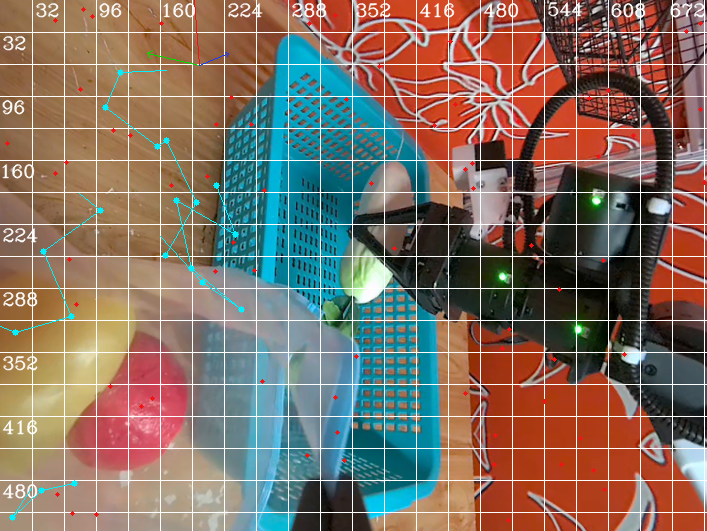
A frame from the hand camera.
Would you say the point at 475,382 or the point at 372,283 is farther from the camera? The point at 475,382, I'd say.
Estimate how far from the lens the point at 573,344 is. 34.0 centimetres or so.
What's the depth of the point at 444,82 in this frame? The camera is 70.8 centimetres from the point at 444,82.
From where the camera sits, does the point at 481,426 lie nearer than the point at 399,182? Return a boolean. false
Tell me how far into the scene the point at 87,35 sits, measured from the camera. 33.8 centimetres or so.
